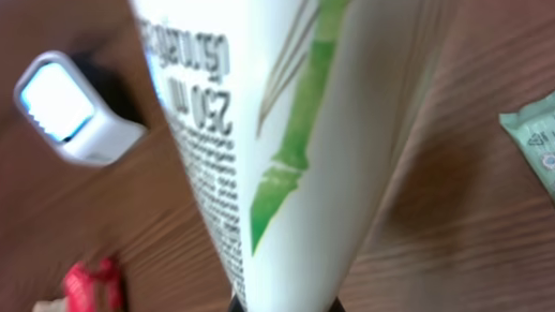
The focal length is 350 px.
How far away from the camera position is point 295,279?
64 mm

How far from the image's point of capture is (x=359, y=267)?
0.324 meters

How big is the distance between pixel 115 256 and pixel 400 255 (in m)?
0.372

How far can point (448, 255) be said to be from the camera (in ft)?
0.952

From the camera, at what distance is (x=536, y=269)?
0.859 ft

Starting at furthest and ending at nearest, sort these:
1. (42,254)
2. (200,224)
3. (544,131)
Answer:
1. (42,254)
2. (200,224)
3. (544,131)

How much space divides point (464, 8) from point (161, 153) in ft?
1.180

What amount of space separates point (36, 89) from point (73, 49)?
104 mm

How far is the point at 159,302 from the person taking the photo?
43.5 centimetres

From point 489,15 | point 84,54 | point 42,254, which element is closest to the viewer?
point 489,15

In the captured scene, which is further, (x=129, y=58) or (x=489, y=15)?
(x=129, y=58)

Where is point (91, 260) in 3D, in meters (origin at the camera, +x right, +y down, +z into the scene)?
(-0.263, 0.147, 0.493)

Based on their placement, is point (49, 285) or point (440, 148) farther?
point (49, 285)

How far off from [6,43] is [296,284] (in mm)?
536

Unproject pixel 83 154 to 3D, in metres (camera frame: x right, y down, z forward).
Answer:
(-0.237, -0.001, 0.427)

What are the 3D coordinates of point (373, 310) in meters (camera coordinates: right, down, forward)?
(0.089, 0.143, 0.317)

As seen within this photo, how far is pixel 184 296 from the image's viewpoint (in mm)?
417

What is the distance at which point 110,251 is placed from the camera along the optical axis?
47.5 cm

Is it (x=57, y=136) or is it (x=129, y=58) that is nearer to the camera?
(x=57, y=136)

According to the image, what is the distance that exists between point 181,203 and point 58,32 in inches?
10.76

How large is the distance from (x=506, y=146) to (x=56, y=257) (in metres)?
0.602

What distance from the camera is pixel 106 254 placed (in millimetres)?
479

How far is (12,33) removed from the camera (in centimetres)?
43.0
